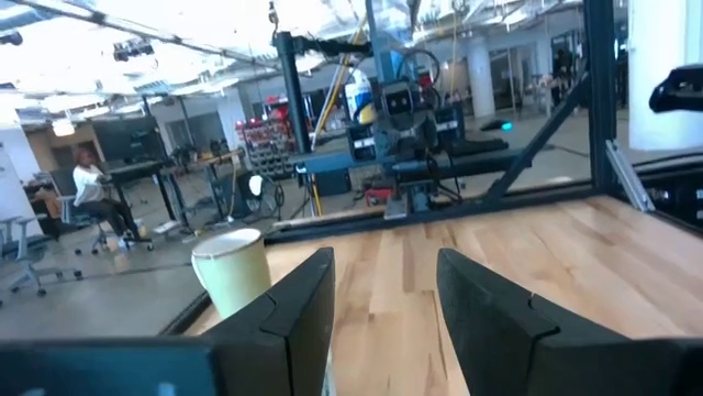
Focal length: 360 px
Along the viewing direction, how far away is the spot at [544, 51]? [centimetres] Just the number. 290.6
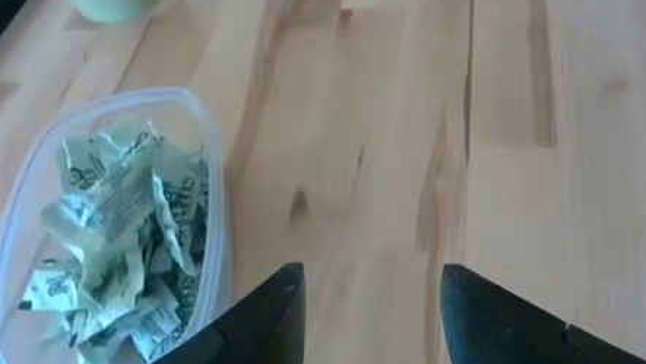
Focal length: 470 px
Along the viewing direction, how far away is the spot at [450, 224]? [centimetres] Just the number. 22.4
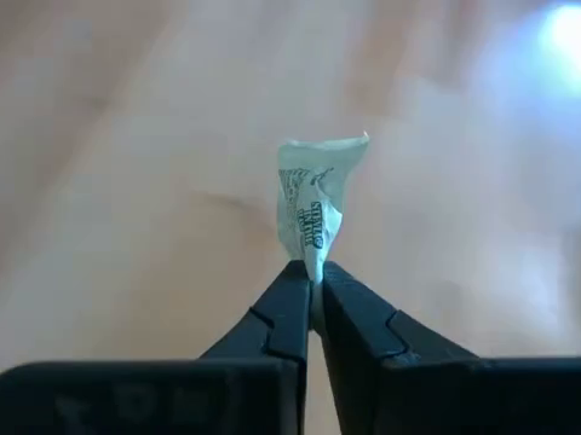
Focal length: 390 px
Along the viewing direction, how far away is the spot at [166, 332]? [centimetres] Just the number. 14.7
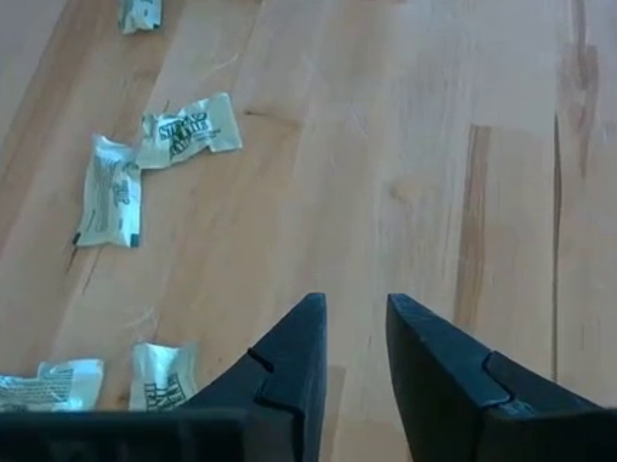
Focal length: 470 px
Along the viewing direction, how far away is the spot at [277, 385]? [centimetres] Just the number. 6.4
